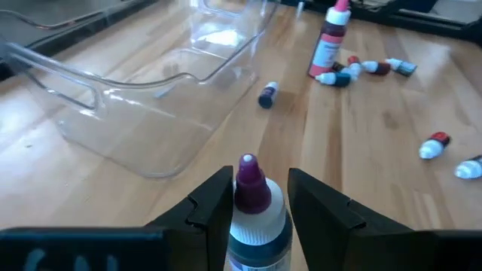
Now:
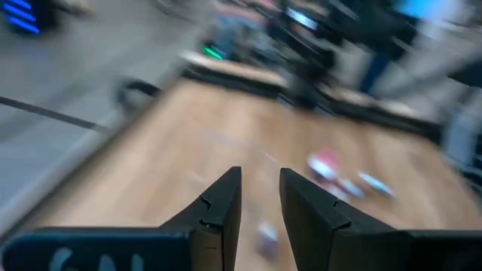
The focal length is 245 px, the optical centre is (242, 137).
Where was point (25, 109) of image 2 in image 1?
hidden
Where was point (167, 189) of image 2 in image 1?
[162, 49]
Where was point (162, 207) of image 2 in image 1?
[154, 60]
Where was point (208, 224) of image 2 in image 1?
on the gripper
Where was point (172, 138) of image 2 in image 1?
[172, 16]
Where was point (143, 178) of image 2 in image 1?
[137, 40]
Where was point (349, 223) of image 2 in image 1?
on the gripper
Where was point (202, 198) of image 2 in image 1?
on the gripper
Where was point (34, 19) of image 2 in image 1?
out of view
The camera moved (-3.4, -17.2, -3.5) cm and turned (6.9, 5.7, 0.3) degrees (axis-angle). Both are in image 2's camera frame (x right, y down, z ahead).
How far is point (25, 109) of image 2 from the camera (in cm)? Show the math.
Same point in image 1: hidden, so can't triangulate
Depth by eye: about 182.4 cm
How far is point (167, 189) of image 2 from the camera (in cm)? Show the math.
Same point in image 1: (162, 49)
Lens distortion: small
Without the rotation = (162, 49) rotated by (-6.9, -5.7, -0.3) degrees = (137, 79)
Disparity in y = 79 - 189 = -110 px
Pixels from centre = 79 - 137 = -58 px
Depth = (focal length * move down - pixels from centre * move ahead) / disparity = (245 * (-17.2) - (-58) * (-3.5)) / (-110) = (-4214 - 203) / (-110) = -4417 / (-110) = 40.2 cm
